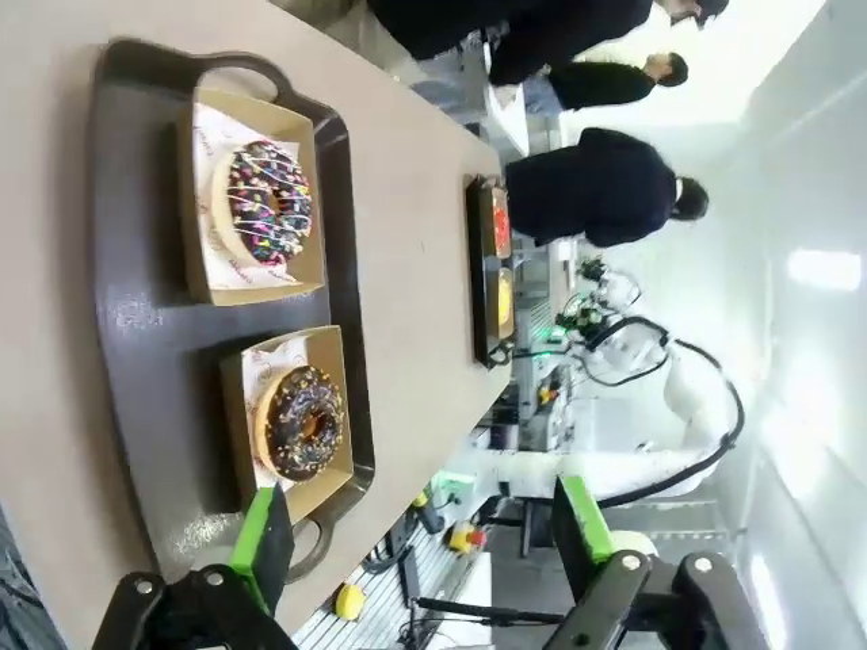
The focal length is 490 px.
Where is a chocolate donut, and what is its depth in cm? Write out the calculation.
Position in the image: (300, 427)
Opposite edges: (299, 367), (299, 480)
Size in the image = 480 - 367 = 113 px
Real size ≈ 9.1 cm
Distance = focal length × real size / size in the image = 490 × 9.1 / 113 = 39.5 cm
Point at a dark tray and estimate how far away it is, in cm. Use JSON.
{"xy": [164, 341], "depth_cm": 28.8}
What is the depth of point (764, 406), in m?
3.418
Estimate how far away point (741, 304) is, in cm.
408.3
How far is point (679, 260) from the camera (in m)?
4.448
